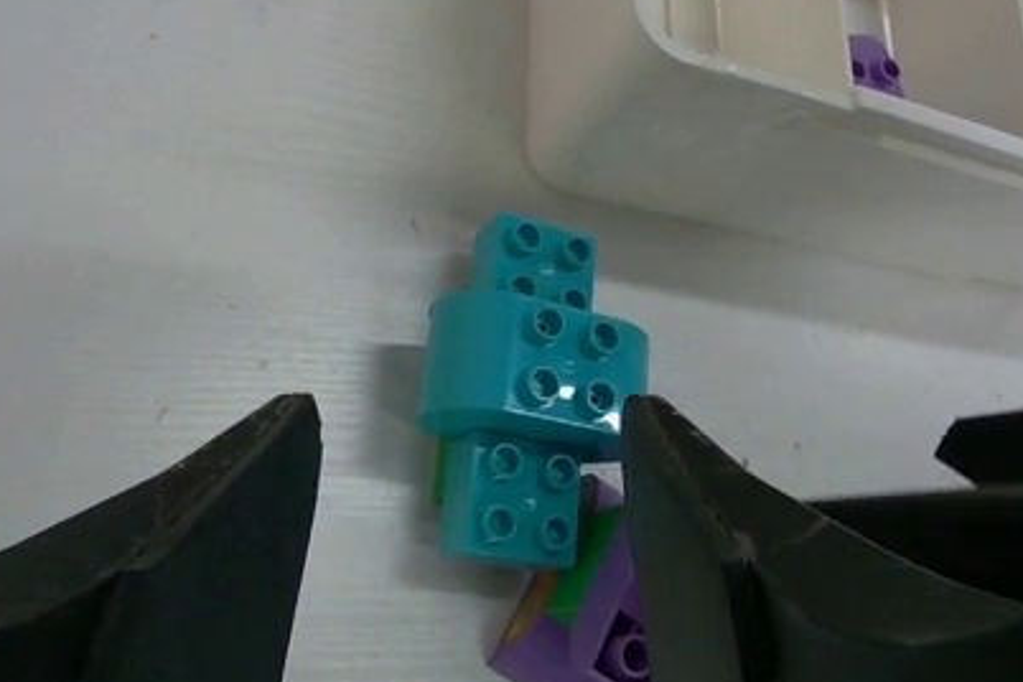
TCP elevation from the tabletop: 12.8 centimeters.
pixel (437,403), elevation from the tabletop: 3.3 centimeters.
